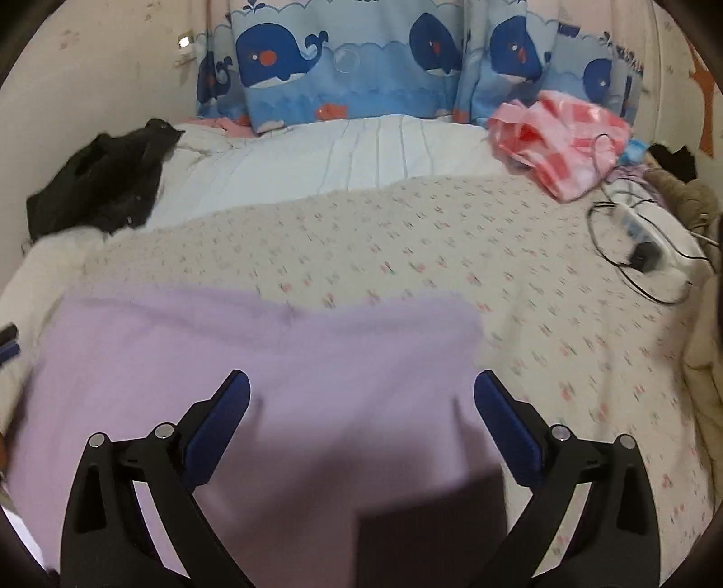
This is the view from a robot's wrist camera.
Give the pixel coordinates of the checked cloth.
(561,135)
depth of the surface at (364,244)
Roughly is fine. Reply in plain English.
Roughly 357 mm from the viewpoint.
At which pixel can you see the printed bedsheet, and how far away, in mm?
(406,253), 338 mm
